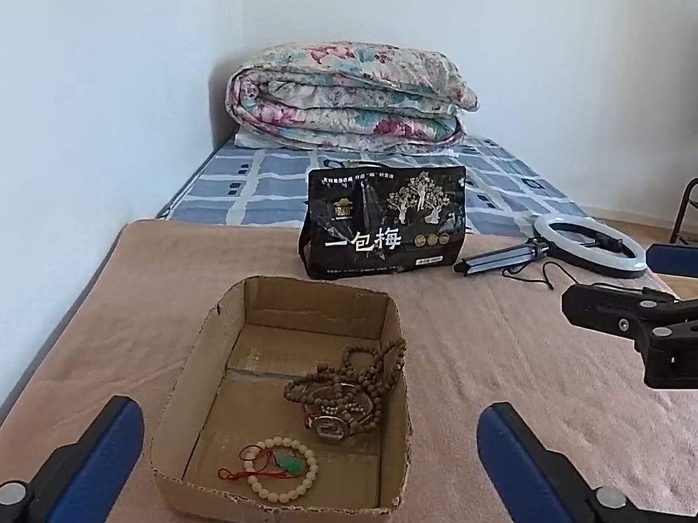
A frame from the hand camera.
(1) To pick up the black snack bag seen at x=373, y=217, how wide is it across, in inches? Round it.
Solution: 6 in
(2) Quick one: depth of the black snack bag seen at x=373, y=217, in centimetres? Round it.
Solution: 58 cm
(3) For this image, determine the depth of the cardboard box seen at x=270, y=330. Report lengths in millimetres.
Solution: 487 mm
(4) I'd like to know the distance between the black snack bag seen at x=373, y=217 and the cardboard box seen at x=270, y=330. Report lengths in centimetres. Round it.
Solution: 21 cm
